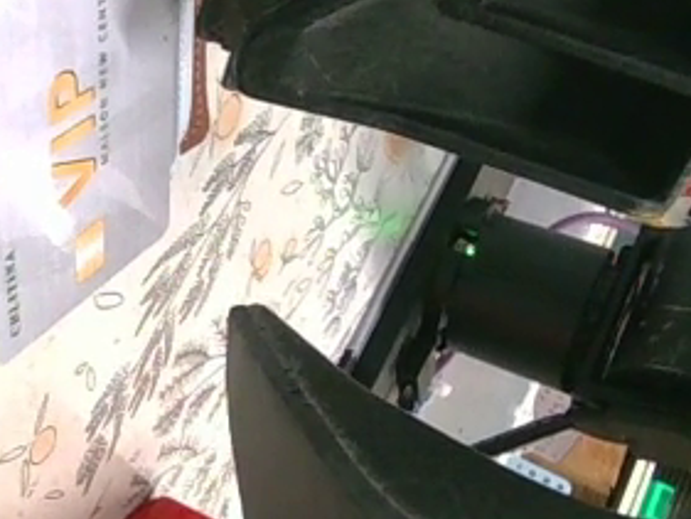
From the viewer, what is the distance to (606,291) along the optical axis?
0.449 metres

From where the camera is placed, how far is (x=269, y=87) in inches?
6.90

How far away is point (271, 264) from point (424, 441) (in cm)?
22.3

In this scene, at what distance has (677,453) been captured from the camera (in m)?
0.427

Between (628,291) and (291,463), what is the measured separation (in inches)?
14.19

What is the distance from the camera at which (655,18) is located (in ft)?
0.613

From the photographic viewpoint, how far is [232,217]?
28.0cm

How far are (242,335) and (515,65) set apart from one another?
8.0cm

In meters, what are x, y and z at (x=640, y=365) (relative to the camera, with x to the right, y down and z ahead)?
(0.102, 0.037, 0.418)

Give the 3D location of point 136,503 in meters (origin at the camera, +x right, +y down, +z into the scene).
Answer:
(-0.057, 0.066, 0.285)

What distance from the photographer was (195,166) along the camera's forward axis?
25.1 cm

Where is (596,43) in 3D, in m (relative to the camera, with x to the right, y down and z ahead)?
(0.039, -0.036, 0.184)

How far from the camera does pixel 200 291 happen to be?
0.278m

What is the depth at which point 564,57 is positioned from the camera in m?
0.191

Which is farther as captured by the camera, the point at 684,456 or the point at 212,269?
the point at 684,456

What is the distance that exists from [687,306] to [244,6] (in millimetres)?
281

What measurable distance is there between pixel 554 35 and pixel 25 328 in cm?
10.2

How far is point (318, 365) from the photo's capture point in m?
0.119

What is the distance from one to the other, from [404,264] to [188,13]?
0.259 m

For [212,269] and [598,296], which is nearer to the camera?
[212,269]
